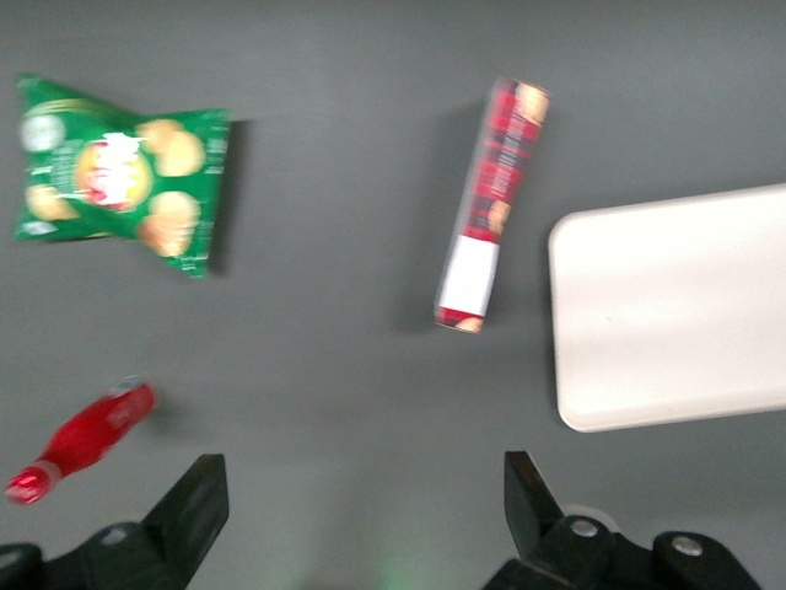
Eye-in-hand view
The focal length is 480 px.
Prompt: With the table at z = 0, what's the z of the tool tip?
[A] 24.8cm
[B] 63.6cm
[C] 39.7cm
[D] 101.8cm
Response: [C] 39.7cm

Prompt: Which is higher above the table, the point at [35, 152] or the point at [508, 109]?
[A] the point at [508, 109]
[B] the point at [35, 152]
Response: [A] the point at [508, 109]

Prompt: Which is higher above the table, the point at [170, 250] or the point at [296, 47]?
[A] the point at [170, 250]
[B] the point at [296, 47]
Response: [A] the point at [170, 250]

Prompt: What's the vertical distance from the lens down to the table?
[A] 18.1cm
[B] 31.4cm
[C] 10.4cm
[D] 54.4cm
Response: [D] 54.4cm

